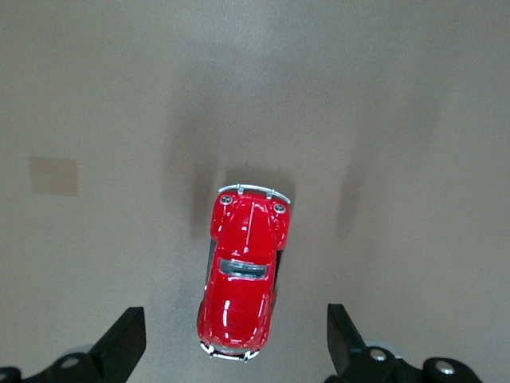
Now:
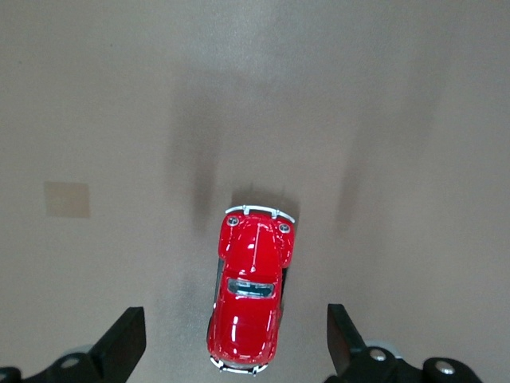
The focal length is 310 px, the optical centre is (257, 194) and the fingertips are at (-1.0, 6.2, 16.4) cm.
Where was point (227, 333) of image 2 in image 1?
[218, 317]
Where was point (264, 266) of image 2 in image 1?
[258, 247]
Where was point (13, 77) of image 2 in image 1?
out of view
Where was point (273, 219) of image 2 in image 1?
[268, 200]
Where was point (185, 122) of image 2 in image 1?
[178, 97]
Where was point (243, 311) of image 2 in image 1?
[235, 294]
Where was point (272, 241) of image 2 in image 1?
[266, 222]
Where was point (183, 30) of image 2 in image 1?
out of view
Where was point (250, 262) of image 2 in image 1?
[243, 243]
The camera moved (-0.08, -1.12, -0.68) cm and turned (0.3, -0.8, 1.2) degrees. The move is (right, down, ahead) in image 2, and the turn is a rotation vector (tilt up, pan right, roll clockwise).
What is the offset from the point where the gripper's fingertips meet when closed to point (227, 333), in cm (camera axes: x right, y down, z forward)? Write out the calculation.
In image 1: (218, 317)
Lens distortion: small
Without the rotation = (218, 317) rotated by (-0.3, 0.8, -1.2) degrees = (225, 319)
Disparity in y = 319 - 333 = -14 px
Pixels from centre = 319 - 194 = 125 px
Depth = (focal length · move down - pixels from centre · move ahead) / disparity = (310 · (-1.12) - 125 · (-0.68)) / (-14) = (-347.2 - (-85)) / (-14) = -262.2 / (-14) = 18.7 cm
Right of the camera = (x - centre x) · depth / focal length = (227 - 257) · 18.7 / 310 = -1.8 cm
Down from the camera = (y - centre y) · depth / focal length = (333 - 194) · 18.7 / 310 = 8.4 cm
From the fingertips = (right, down, depth) - fingertips = (-1.8, 8.4, 18.7) - (-1.0, 6.2, 16.4) = (-0.8, 2.2, 2.3) cm
Would closing now pinch that exact spot? no
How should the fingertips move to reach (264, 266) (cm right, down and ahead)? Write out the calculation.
In image 1: (258, 247)
Lens distortion: small
Without the rotation = (258, 247) rotated by (-0.3, 0.8, -1.2) degrees = (263, 249)
Disparity in y = 249 - 266 = -17 px
Pixels from centre = 249 - 194 = 55 px
Depth = (focal length · move down - pixels from centre · move ahead) / disparity = (310 · (-1.12) - 55 · (-0.68)) / (-17) = (-347.2 - (-37.4)) / (-17) = -309.8 / (-17) = 18.2 cm
Right of the camera = (x - centre x) · depth / focal length = (264 - 257) · 18.2 / 310 = 0.4 cm
Down from the camera = (y - centre y) · depth / focal length = (266 - 194) · 18.2 / 310 = 4.2 cm
From the fingertips = (right, down, depth) - fingertips = (0.4, 4.2, 18.2) - (-1.0, 6.2, 16.4) = (1.4, -2.0, 1.8) cm
Would closing now pinch that exact spot? no
